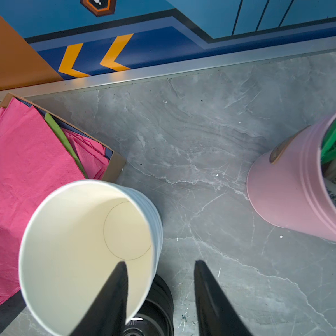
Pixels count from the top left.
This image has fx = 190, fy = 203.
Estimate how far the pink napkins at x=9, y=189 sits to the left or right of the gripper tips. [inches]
left by 8.8 inches

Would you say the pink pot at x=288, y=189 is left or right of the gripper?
right

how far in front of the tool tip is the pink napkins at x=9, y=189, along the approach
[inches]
approx. 7.0 inches

